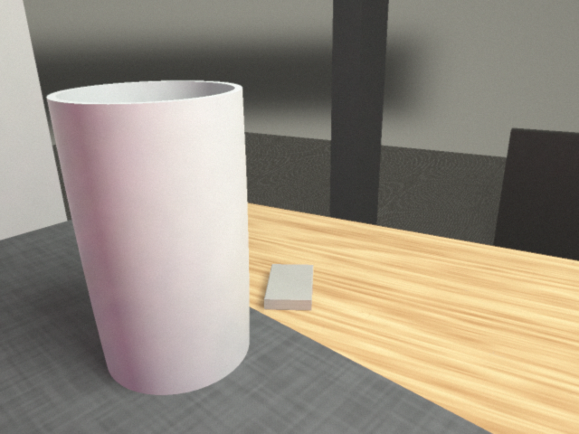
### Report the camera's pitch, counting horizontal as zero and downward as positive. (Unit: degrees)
22

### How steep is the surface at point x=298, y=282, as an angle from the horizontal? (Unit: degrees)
0

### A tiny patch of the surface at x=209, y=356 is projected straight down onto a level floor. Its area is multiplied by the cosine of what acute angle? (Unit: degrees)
87

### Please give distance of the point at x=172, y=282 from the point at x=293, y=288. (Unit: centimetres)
14.6

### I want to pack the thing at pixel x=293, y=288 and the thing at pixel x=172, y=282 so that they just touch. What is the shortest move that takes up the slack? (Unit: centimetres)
2.4

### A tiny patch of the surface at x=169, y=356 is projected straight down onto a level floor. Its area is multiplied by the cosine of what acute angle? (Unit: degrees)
88

